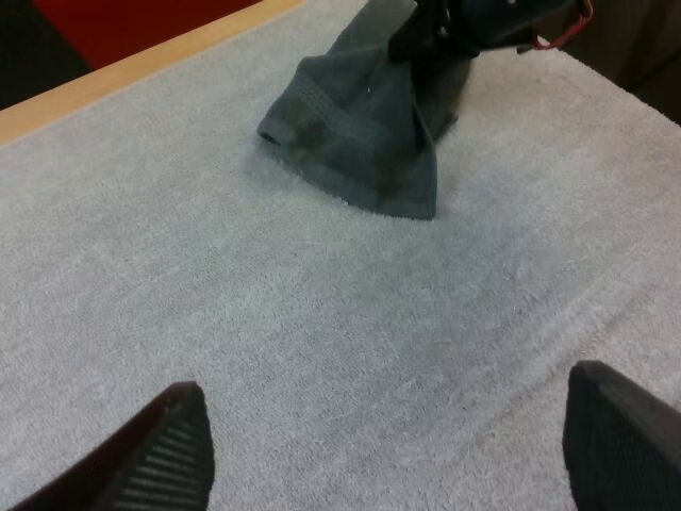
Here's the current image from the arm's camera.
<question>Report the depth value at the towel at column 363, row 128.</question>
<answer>~0.541 m.</answer>
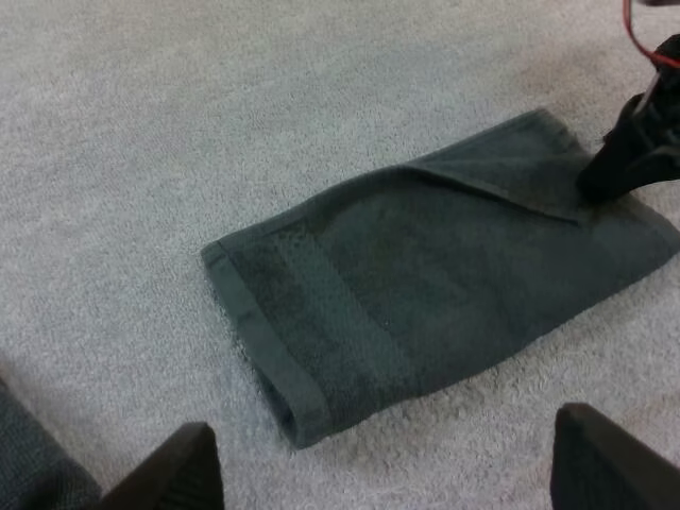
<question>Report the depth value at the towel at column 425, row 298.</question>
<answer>~0.402 m.</answer>
